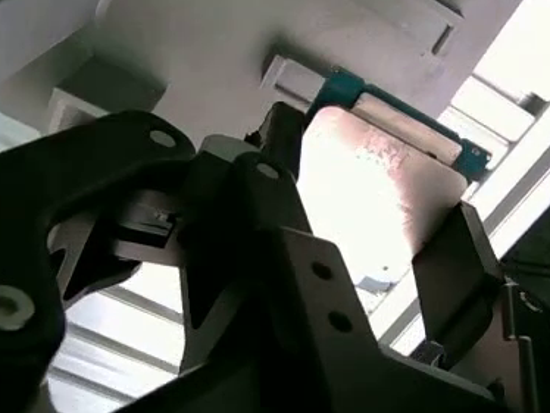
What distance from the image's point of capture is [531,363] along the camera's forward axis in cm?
9.3

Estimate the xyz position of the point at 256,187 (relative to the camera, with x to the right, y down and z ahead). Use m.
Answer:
(-0.003, -0.003, 0.107)

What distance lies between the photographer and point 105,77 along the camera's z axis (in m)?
0.241

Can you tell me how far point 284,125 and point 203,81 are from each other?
12.2 cm

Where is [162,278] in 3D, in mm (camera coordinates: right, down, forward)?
(-59, 39, 317)

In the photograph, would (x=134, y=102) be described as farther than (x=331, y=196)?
Yes

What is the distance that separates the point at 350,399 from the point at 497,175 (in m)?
0.224

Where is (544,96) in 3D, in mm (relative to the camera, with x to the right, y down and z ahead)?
(118, -48, 245)

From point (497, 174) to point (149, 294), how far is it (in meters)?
0.193

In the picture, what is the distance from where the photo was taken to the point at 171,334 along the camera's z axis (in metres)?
0.339

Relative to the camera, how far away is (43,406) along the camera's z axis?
70 millimetres

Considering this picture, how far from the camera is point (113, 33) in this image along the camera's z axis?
0.798 feet

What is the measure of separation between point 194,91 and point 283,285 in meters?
0.183

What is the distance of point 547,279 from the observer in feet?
3.917

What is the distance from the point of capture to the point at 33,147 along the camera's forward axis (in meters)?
0.094

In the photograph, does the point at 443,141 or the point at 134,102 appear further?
the point at 134,102

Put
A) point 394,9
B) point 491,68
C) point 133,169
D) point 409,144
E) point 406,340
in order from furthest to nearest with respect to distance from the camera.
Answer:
point 406,340 → point 491,68 → point 394,9 → point 409,144 → point 133,169

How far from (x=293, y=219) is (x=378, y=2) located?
0.469ft

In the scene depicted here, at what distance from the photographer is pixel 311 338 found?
0.247 feet

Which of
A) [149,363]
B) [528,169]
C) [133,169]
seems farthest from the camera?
[149,363]

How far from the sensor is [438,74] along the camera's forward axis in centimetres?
23.7

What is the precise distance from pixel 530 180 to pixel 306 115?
172 millimetres

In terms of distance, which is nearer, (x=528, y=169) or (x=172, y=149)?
(x=172, y=149)
